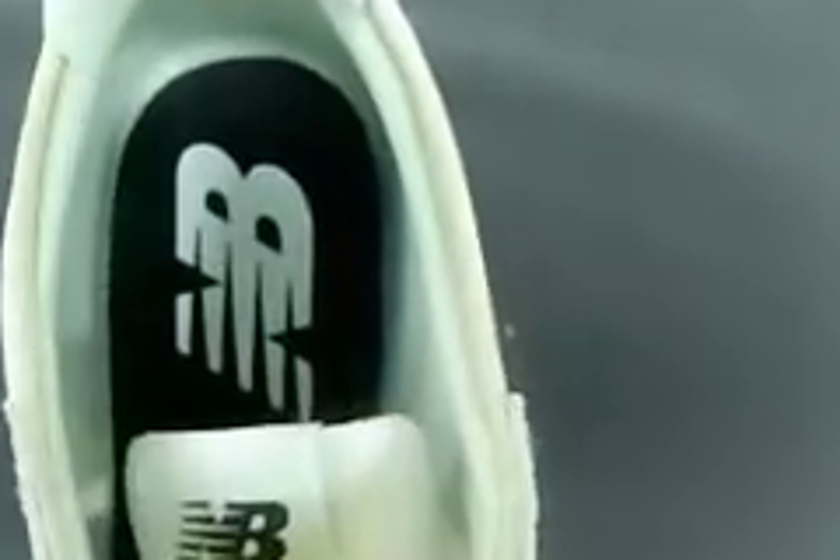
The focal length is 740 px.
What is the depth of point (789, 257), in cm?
19.4
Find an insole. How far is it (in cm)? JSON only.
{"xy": [250, 204], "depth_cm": 15.2}
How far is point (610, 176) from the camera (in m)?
0.197
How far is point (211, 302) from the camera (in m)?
0.154
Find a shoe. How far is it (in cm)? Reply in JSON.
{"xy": [257, 390], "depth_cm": 15.6}
